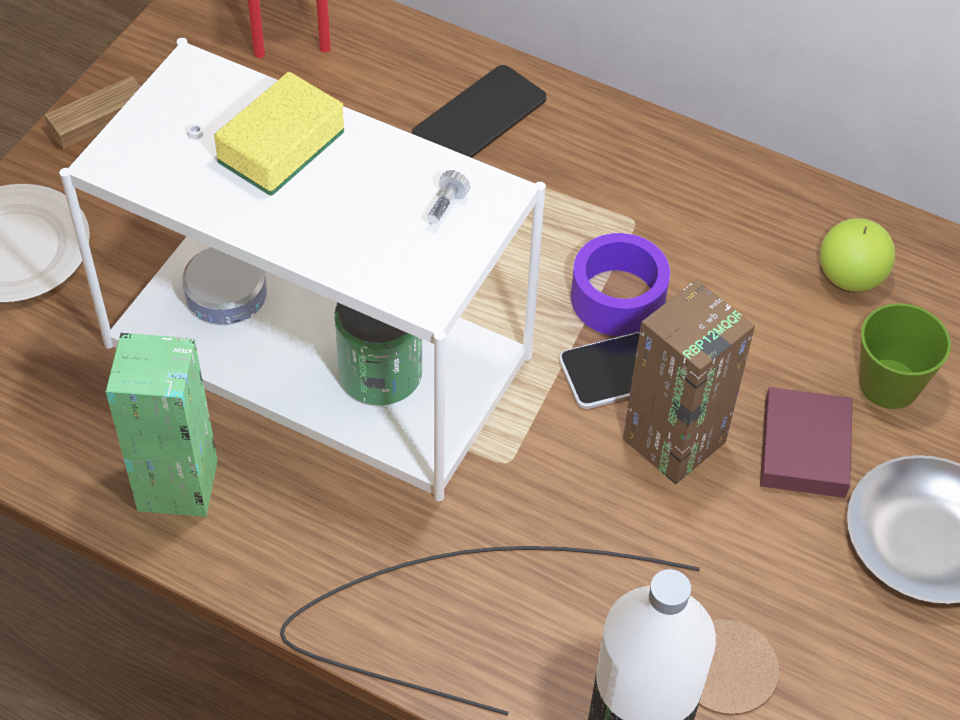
* **the can seen at [223, 287] depth (from camera):** 5.9 feet
* **line length the phone seen at [482, 112] to the cup seen at [900, 350]:** 1.8 feet
* **range to the phone seen at [482, 112]:** 6.6 feet
* **estimated 3D distance, the can seen at [223, 287] to the jar seen at [376, 358]:** 0.7 feet
* **pixel [671, 61] depth:** 7.1 feet
* **d(pixel [943, 209], pixel [185, 149]):** 3.2 feet
* **the jar seen at [376, 358] depth (from camera):** 5.5 feet
